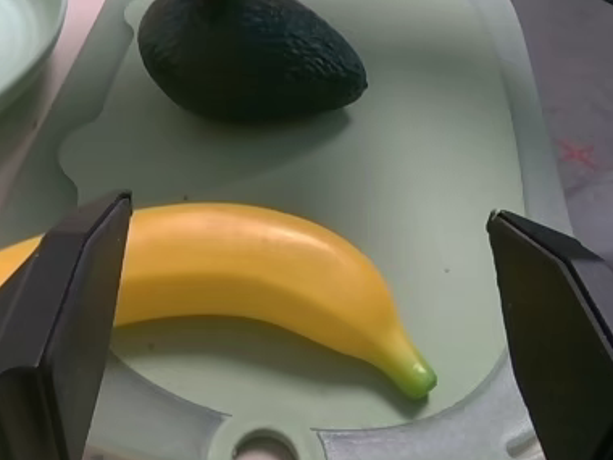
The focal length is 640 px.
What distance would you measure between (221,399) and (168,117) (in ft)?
0.417

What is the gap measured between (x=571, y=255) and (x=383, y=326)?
89 millimetres

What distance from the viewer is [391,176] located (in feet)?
0.829

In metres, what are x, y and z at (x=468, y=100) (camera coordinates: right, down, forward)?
(0.072, -0.058, 0.285)

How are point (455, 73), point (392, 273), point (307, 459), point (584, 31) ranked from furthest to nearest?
point (584, 31)
point (455, 73)
point (392, 273)
point (307, 459)

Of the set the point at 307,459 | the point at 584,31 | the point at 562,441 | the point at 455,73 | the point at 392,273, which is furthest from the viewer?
the point at 584,31

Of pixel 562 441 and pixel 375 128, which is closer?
pixel 562 441

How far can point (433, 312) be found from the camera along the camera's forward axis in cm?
21.5

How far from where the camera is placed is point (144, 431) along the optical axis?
17.8cm

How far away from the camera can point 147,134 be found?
0.254 metres

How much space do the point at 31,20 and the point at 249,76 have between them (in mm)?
127

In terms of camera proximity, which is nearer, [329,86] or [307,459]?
[307,459]

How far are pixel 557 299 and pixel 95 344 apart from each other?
7.3 cm

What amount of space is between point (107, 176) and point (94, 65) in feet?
0.231

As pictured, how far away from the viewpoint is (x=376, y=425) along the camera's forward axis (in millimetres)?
186

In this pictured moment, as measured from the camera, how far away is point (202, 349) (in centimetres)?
19.3

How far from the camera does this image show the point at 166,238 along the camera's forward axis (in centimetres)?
18.2

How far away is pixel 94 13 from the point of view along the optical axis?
11.99 inches

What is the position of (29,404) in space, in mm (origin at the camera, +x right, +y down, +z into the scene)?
(-35, 22, 80)

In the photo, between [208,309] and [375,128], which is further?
[375,128]

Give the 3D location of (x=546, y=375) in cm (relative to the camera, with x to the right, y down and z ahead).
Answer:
(3.8, 2.3, 10.6)

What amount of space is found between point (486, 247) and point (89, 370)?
17.0 centimetres

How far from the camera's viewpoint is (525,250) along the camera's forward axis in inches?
4.48
